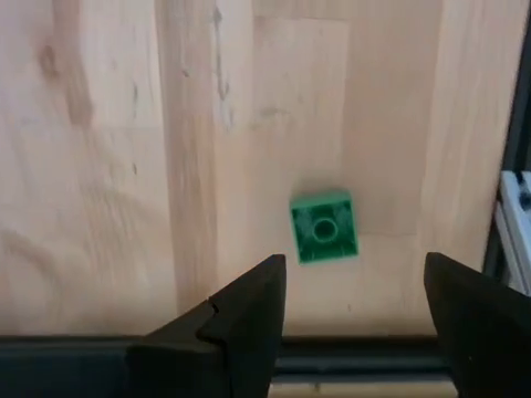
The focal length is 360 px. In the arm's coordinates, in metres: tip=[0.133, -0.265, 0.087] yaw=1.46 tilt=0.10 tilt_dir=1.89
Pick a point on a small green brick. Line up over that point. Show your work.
Small green brick: pixel (321, 211)
Going straight down, the gripper lands at: (329, 200)
Error right in the image ≈ -0.003 m
Error up in the image ≈ -0.005 m
Image right, in the arm's axes = (cos(yaw), sin(yaw)) = (cos(1.46), sin(1.46)) = (0.111, 0.994)
Image up, in the arm's axes = (-sin(yaw), cos(yaw)) = (-0.994, 0.111)
Move = error right × image right + error up × image up = -0.003 × (0.111, 0.994) + (-0.005) × (-0.994, 0.111) = (0.005, -0.004) m
Goal = tip + move = (0.133, -0.265) + (0.005, -0.004) = (0.138, -0.269) m
Distance to move = √(0.005² + (-0.004)²) = 0.006 m
Lined up to begin with (within 0.02 m)? 0.006 < 0.02, so yes
